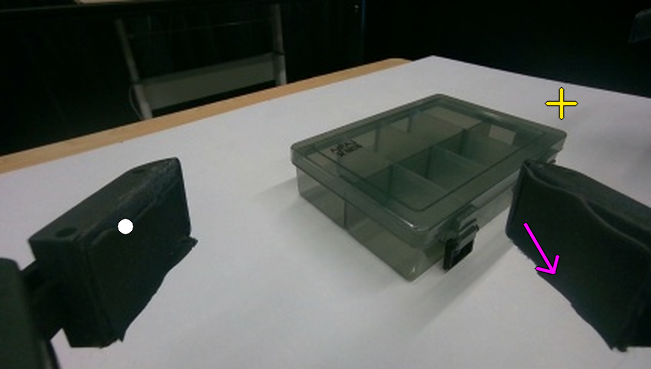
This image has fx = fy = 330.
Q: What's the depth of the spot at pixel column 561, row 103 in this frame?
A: approximately 47.0 cm
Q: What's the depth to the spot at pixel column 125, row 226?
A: approximately 6.5 cm
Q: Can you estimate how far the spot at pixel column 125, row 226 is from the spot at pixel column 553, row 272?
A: approximately 9.1 cm
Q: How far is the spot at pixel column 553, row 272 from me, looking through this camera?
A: approximately 7.3 cm
